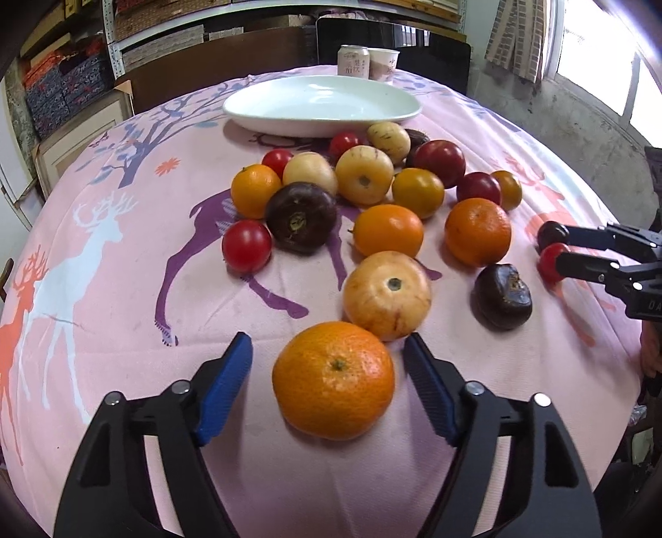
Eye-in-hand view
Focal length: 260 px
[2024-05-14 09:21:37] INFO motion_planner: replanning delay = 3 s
What's the camera depth reading for the paper cup @ x=382, y=64 (cm)? Roughly is fine.
Answer:
~39cm
What's the range from the camera to the can @ x=353, y=61 (cm)? Roughly is fine.
Answer:
~37cm
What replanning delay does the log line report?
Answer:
3 s
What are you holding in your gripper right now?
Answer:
Nothing, it's open.
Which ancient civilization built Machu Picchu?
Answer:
The Inca civilization built Machu Picchu.
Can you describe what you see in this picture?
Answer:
A black gripper reaches toward an assortment of round fruits and vegetables on a pink tablecloth with deer on it, with a white oval plate behind them and a second gripper at the right.
How far do you reckon the orange mandarin @ x=333, y=380 is from the can @ x=353, y=61 (cm)? Roughly is fine.
Answer:
~53cm
Compared to the pink deer-print tablecloth @ x=123, y=269, how much farther from the lens is the white oval plate @ x=248, y=116 (cm)? Roughly is fine.
Answer:
~6cm
